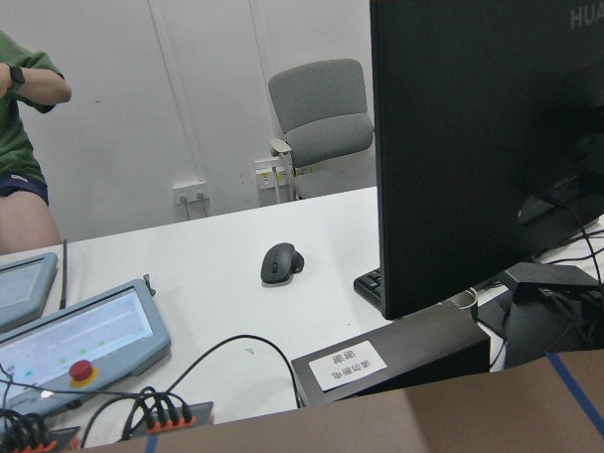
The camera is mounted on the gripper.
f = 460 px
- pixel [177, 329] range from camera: 75 centimetres.
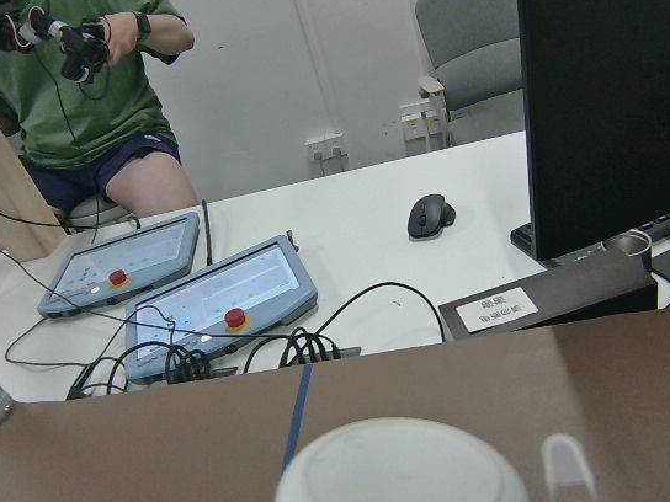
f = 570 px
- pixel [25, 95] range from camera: 155 centimetres.
